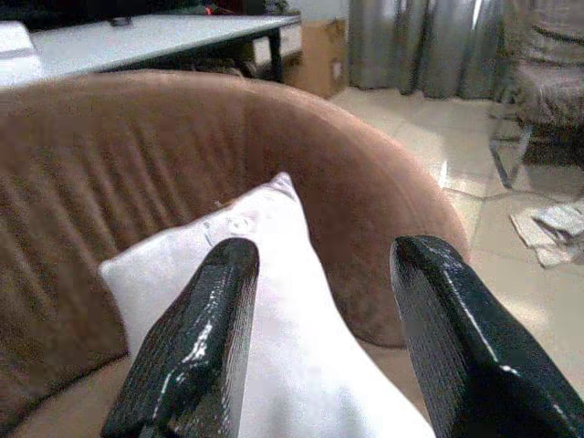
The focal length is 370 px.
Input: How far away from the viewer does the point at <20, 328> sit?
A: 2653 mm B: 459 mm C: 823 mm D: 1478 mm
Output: B
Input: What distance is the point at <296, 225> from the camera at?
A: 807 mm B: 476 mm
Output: B
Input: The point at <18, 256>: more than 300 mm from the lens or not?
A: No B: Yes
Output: B
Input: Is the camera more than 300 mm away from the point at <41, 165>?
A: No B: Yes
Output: B
